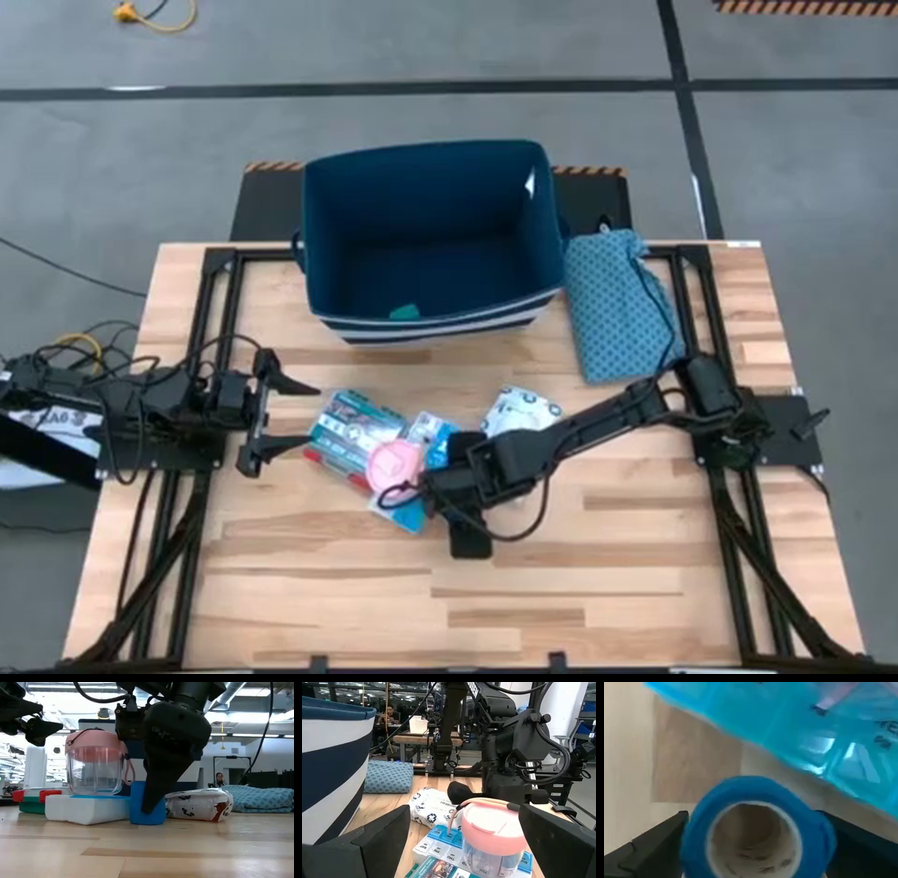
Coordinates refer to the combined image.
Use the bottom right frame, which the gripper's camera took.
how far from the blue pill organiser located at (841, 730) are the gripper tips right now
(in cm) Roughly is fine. 5 centimeters, roughly.
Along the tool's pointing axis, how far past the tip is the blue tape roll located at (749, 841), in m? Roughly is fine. Looks like 0.01 meters.
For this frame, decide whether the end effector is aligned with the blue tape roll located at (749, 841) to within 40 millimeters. yes
